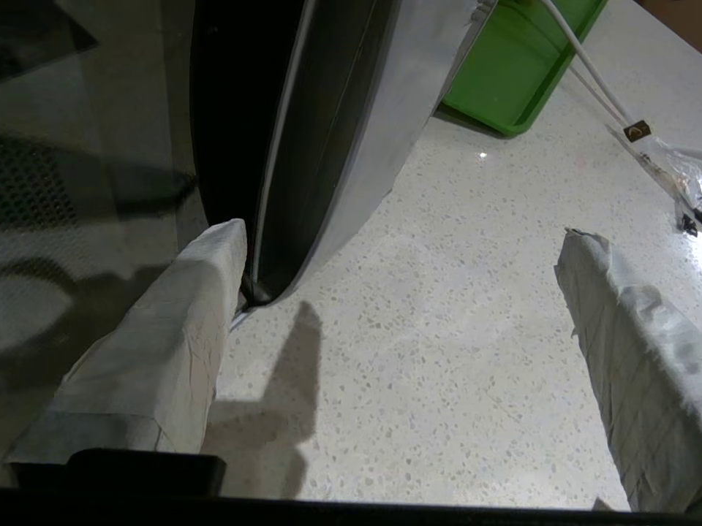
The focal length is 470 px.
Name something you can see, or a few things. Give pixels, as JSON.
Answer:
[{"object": "handle strip", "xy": [319, 124]}]

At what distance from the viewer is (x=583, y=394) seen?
0.313m

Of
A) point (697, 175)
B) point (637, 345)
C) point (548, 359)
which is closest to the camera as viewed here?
point (637, 345)

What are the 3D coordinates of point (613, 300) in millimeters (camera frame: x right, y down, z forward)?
(57, 8, 100)

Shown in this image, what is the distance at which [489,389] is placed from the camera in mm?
296

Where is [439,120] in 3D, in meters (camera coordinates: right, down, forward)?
(0.074, -0.119, 0.390)

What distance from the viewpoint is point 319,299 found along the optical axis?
0.962ft

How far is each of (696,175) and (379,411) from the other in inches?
15.41

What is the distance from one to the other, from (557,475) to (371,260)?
176 mm

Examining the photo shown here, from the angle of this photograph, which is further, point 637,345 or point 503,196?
point 503,196

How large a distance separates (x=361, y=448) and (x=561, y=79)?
379mm

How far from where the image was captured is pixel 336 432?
0.259m

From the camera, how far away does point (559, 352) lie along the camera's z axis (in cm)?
32.3

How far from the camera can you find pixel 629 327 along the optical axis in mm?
94

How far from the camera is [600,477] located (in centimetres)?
28.7

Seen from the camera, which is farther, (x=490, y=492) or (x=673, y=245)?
(x=673, y=245)

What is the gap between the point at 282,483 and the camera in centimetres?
24.0

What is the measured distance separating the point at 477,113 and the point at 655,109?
0.237 m
